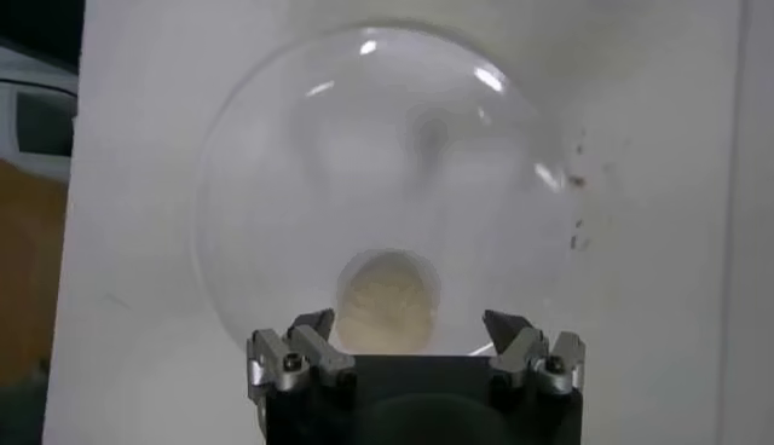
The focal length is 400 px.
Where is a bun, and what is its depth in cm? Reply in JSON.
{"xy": [409, 324], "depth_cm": 34.9}
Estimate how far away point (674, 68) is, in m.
0.384
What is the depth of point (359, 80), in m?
0.343
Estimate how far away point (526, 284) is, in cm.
36.4
